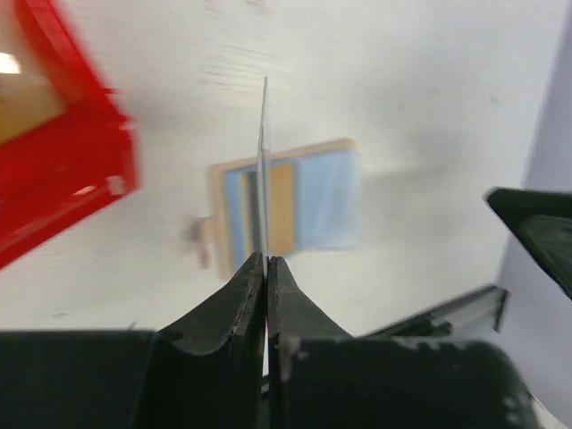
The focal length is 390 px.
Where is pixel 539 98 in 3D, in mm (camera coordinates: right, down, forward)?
(421, -192, 643)

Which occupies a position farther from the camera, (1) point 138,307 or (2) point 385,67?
(2) point 385,67

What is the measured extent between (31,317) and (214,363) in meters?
0.274

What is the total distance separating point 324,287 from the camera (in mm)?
433

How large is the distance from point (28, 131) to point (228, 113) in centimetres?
13.7

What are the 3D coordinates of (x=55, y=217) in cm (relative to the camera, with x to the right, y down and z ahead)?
(-12.6, 0.2, 20.8)

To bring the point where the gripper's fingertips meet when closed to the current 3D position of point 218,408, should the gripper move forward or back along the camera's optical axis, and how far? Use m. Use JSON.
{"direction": "back", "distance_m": 0.095}

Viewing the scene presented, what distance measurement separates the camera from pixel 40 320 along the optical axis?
0.259 m

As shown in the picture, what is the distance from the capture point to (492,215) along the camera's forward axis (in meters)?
0.654

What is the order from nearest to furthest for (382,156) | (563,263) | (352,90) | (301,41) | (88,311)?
(563,263) → (88,311) → (301,41) → (352,90) → (382,156)

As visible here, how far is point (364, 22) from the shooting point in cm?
36.5

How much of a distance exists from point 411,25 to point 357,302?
319 millimetres

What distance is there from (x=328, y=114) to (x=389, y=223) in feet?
0.572

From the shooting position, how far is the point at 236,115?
309 mm

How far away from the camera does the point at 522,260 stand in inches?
29.32

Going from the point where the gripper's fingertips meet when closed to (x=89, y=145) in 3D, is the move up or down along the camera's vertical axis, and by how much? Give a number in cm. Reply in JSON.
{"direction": "up", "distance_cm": 6.2}

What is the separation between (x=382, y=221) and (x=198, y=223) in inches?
9.47

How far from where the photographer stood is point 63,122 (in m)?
0.233

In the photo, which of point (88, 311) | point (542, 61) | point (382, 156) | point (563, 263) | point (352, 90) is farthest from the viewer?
point (542, 61)

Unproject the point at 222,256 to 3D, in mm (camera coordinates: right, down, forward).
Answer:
(-55, 37, 332)

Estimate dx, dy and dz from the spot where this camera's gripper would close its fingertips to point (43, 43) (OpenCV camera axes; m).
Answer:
(-0.118, -0.107, 0.047)

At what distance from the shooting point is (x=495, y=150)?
23.55 inches

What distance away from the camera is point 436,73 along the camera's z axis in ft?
1.489

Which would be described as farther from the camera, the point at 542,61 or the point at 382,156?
the point at 542,61

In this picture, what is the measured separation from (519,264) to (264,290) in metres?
0.794

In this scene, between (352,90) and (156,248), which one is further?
(352,90)

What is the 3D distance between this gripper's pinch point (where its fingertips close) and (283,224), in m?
0.212
